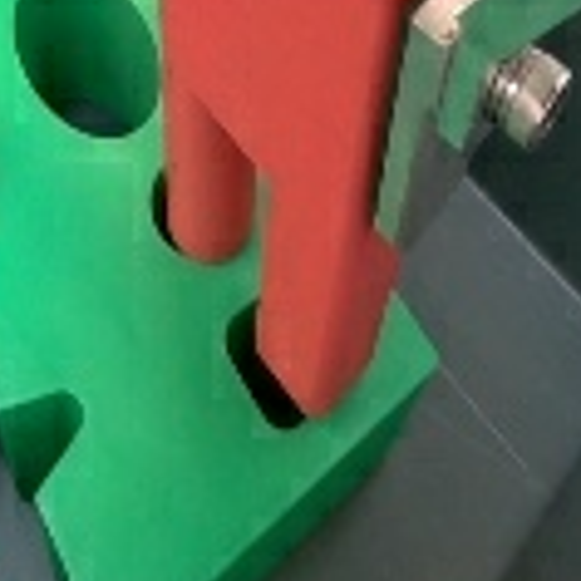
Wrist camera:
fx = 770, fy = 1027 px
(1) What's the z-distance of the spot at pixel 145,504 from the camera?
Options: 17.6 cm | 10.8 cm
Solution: 17.6 cm
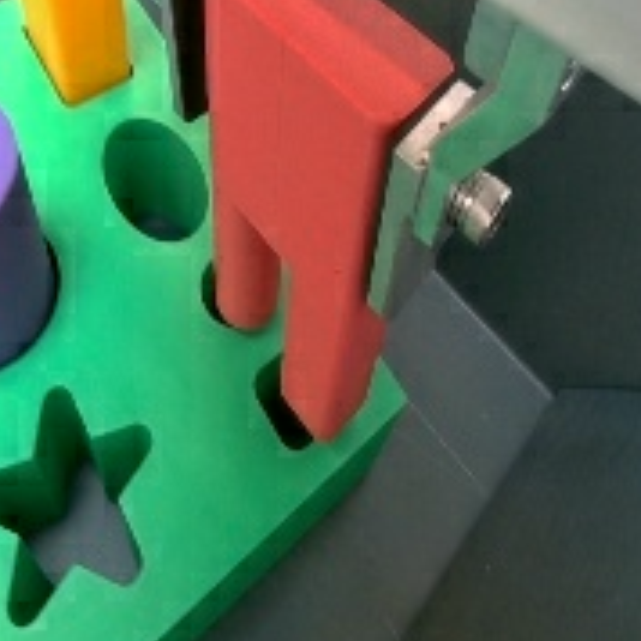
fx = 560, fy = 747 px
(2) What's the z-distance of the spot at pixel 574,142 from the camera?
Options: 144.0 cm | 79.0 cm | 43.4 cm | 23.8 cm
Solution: 23.8 cm
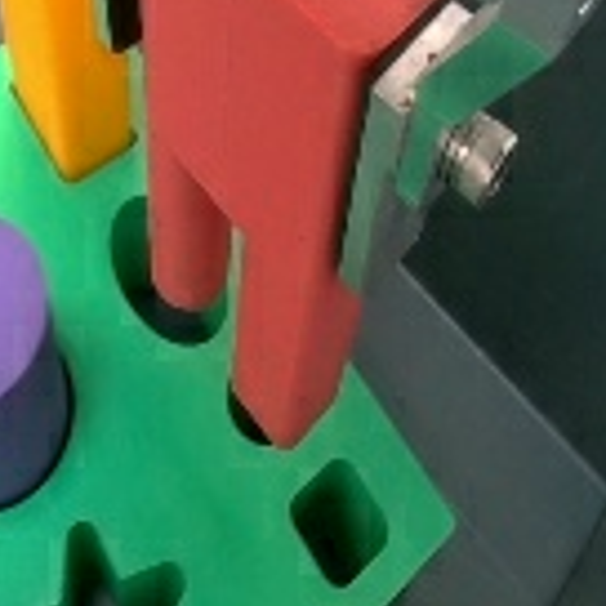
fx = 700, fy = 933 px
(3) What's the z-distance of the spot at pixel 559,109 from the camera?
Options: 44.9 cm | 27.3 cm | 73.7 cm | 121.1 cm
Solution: 27.3 cm
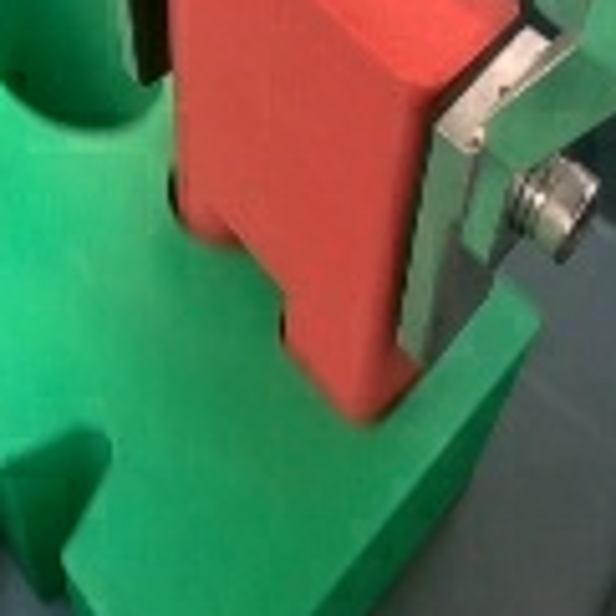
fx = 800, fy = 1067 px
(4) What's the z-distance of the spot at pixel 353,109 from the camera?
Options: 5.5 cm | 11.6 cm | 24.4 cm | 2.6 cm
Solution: 11.6 cm
